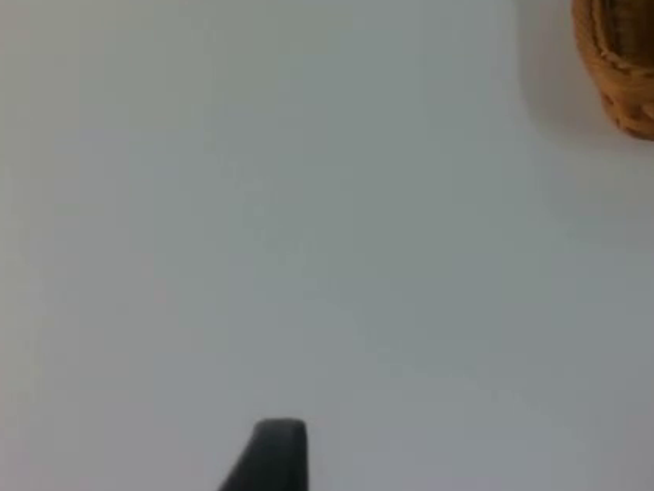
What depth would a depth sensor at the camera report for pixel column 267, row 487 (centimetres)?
approximately 10 centimetres
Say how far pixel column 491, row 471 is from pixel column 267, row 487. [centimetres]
approximately 34 centimetres
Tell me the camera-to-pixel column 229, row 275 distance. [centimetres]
approximately 50 centimetres
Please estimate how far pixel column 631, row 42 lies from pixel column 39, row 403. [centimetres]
approximately 40 centimetres
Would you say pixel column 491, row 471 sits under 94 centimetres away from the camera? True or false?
true
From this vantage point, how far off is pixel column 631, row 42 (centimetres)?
approximately 58 centimetres
